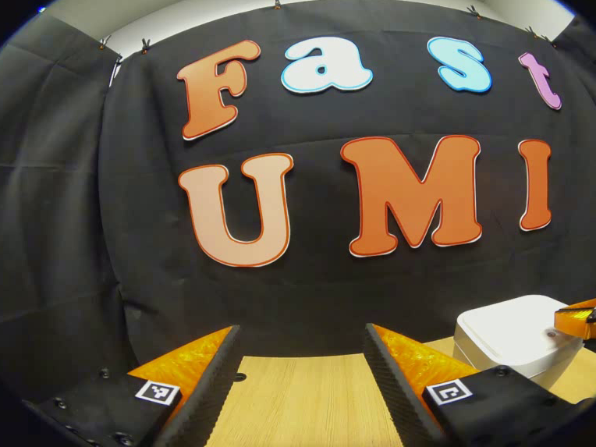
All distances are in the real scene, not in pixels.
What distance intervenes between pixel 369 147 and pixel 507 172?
1.285 ft

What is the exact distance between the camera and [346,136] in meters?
0.510

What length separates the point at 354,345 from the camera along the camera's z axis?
0.590 m

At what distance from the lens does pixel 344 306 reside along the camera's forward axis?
1.863 feet

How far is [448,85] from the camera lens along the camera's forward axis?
18.02 inches

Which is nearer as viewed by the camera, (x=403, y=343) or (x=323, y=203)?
(x=403, y=343)

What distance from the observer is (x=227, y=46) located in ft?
1.718

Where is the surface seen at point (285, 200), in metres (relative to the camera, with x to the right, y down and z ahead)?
(-0.028, -0.059, 0.547)

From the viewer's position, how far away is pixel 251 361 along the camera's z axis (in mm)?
581

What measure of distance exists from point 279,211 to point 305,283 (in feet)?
0.651

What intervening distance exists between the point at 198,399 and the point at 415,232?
0.546m

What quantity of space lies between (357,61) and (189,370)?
0.688m

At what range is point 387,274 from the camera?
544mm

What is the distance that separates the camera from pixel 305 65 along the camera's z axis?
498 mm

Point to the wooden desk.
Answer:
(295, 419)

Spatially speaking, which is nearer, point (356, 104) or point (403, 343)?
point (403, 343)

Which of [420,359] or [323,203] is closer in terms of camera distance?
[420,359]

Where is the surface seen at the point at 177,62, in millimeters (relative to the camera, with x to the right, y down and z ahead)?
(-374, -559, 548)
